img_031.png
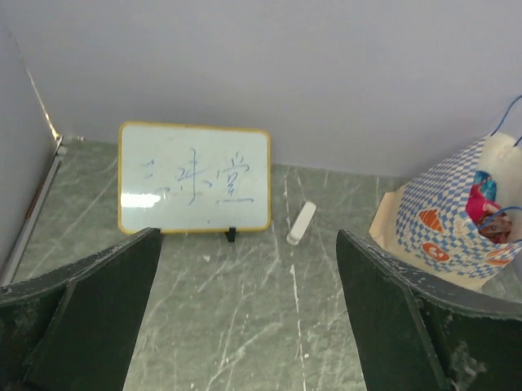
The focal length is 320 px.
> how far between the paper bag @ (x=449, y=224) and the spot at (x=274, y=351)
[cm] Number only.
38.1
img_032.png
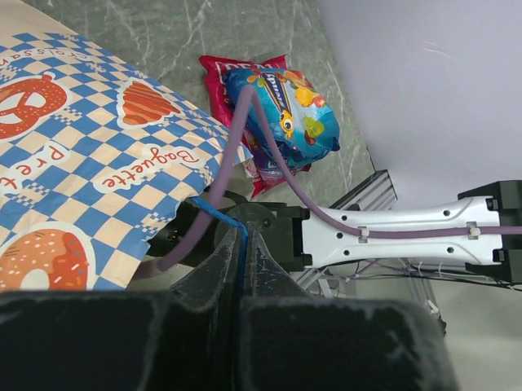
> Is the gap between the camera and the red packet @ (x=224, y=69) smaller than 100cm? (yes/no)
Yes.
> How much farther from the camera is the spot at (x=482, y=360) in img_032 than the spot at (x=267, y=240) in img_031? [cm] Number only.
16.7
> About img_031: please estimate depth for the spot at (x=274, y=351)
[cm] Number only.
57.0
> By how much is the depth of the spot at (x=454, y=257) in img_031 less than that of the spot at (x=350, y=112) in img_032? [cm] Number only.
22.9
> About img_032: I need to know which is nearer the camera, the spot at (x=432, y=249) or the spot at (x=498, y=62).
spot at (x=432, y=249)
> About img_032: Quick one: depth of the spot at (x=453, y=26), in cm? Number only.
65.1
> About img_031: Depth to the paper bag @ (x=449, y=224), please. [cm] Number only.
55.1
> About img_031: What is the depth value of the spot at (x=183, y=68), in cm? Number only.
59.5
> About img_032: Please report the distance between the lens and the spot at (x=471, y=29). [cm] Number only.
63.4
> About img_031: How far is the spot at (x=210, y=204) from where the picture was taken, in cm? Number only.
64.3
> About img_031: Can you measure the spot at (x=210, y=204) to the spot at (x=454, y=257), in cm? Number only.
47.4
